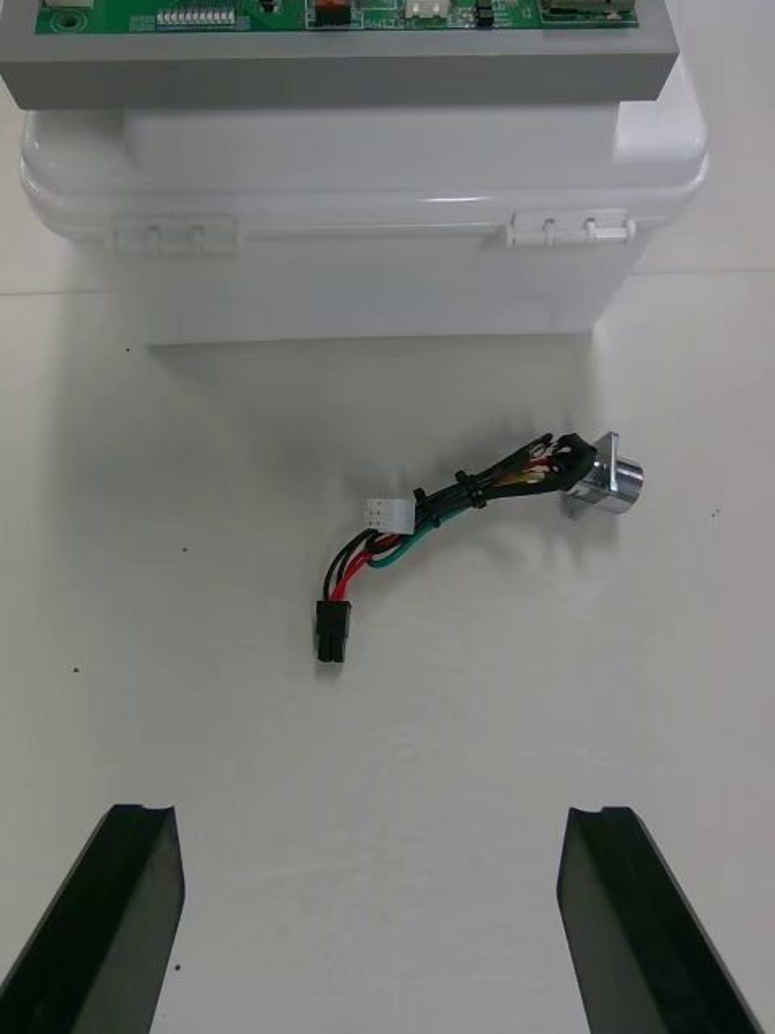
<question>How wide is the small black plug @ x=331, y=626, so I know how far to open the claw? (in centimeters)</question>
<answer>About 1.3 centimeters.</answer>
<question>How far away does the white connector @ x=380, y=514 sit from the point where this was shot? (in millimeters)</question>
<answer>About 260 millimeters.</answer>
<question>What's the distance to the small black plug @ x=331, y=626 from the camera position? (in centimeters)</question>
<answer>About 27.2 centimeters.</answer>
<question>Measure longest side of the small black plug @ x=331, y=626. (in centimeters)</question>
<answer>About 2.5 centimeters.</answer>
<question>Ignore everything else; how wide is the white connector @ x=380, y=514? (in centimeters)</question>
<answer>About 1.3 centimeters.</answer>
